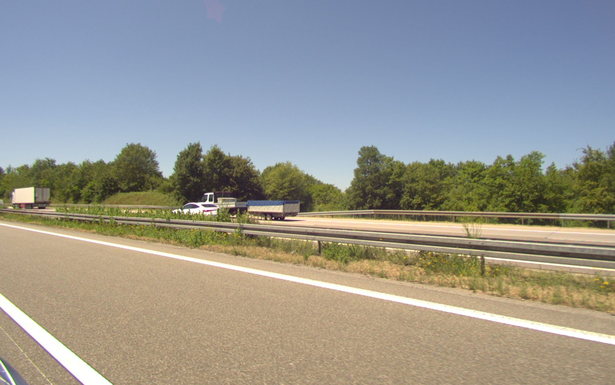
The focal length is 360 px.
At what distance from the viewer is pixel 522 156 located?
57.3m

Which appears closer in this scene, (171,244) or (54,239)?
(171,244)

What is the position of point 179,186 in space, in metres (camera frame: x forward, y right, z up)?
(63.74, -23.35, 1.10)

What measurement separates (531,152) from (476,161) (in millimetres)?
9503

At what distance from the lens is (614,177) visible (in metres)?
49.7

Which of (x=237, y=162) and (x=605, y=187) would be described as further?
(x=237, y=162)

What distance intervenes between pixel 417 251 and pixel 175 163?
61908 millimetres

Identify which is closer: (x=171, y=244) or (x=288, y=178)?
(x=171, y=244)

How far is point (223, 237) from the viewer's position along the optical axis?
11.2 m

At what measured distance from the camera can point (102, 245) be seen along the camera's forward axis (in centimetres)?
1125

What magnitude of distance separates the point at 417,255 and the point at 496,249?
5.59ft

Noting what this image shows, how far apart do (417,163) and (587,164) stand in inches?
984

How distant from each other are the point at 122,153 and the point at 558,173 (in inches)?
3162

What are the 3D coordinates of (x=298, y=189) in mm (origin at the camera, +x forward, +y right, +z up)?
(74722, -1918, 593)

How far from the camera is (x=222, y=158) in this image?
6640 centimetres

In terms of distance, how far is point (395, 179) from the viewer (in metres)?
61.7

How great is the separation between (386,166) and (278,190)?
843 inches

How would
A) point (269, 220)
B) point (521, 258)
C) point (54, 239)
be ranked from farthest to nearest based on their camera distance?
point (54, 239)
point (269, 220)
point (521, 258)

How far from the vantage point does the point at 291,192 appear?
2787 inches

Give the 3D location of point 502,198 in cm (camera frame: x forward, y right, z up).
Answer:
(5447, 2891, -80)

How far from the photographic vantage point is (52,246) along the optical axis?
36.6 feet

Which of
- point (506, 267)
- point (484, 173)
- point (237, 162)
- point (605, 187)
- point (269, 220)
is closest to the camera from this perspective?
point (506, 267)

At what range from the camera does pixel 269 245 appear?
35.9ft
